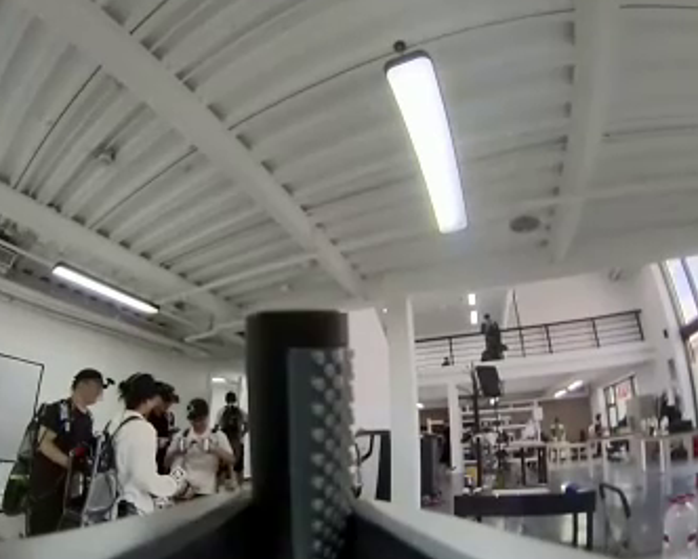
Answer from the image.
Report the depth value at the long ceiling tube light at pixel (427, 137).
143.7 cm

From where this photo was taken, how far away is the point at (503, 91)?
153.1 cm

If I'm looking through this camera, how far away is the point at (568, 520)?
193.1 cm

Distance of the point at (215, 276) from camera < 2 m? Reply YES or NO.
NO

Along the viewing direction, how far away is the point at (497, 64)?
139.9 cm

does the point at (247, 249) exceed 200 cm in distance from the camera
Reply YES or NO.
YES

